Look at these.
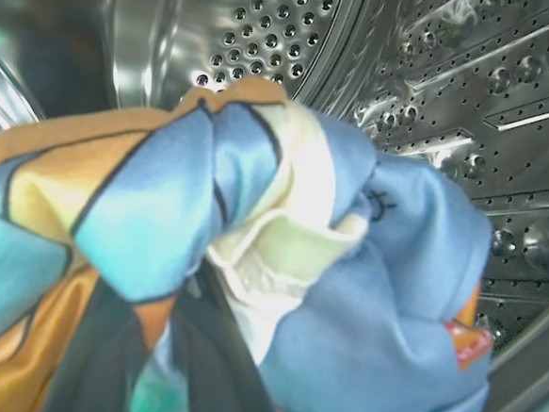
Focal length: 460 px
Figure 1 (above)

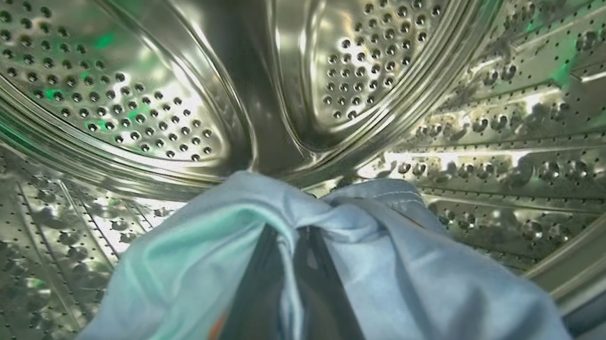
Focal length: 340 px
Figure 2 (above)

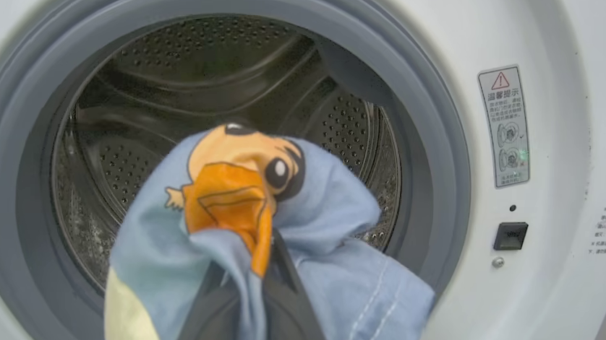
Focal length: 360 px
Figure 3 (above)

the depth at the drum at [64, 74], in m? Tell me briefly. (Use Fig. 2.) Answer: The camera is 0.321m from the drum at [64, 74].
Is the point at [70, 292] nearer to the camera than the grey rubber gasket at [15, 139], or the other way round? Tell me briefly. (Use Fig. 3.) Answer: The closer one is the grey rubber gasket at [15, 139].
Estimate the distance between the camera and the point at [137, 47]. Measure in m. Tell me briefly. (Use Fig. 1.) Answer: Around 0.298m.
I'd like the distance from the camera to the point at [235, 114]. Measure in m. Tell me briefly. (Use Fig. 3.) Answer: Its depth is about 0.557m.
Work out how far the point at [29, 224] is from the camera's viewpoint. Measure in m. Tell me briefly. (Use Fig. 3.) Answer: Depth: 0.219m.
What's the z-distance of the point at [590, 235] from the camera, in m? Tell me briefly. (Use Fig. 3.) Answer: I'd say 0.269m.
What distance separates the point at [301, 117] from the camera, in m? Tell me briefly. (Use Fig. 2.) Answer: 0.374m from the camera.
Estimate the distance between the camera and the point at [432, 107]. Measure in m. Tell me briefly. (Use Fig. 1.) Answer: It's 0.318m away.
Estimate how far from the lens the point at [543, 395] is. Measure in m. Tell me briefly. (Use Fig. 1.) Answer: Looks like 0.143m.
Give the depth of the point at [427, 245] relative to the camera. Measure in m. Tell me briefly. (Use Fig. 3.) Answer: Estimated at 0.272m.
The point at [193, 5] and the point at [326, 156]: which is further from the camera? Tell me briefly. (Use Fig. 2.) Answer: The point at [326, 156].
